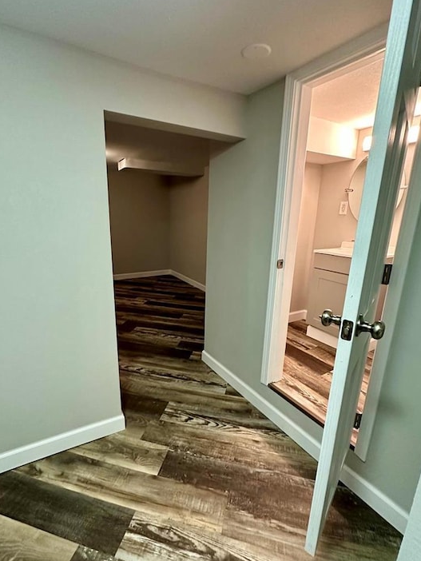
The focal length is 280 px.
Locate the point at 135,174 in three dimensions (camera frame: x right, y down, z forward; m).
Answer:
(-1.54, -2.14, 5.55)

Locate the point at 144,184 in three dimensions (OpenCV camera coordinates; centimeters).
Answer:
(-140, -200, 572)

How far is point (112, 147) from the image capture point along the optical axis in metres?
3.21

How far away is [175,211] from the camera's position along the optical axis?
5.95 m

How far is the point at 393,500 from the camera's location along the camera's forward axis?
4.23ft

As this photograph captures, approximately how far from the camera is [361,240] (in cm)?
82

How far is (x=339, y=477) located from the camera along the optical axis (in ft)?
4.89

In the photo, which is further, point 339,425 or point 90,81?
point 90,81

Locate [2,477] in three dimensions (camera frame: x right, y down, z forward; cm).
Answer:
(-109, 103, 138)

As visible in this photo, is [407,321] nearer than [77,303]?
Yes

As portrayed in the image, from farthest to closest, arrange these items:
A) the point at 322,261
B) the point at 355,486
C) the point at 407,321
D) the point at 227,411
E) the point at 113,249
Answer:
the point at 113,249 → the point at 322,261 → the point at 227,411 → the point at 355,486 → the point at 407,321

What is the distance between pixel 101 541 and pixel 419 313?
1608mm

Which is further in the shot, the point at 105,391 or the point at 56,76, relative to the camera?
the point at 105,391

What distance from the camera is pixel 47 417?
149 centimetres

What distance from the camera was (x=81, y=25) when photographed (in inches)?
43.5

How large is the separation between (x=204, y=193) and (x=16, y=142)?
3.98 m

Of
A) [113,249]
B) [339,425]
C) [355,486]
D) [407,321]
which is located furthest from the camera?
[113,249]

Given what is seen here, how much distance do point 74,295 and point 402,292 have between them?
1542mm

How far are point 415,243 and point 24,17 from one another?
5.83ft

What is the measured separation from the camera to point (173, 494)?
1.35 m

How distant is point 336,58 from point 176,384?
224 cm

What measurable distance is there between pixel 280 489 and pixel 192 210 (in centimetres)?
466

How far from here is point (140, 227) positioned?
231 inches
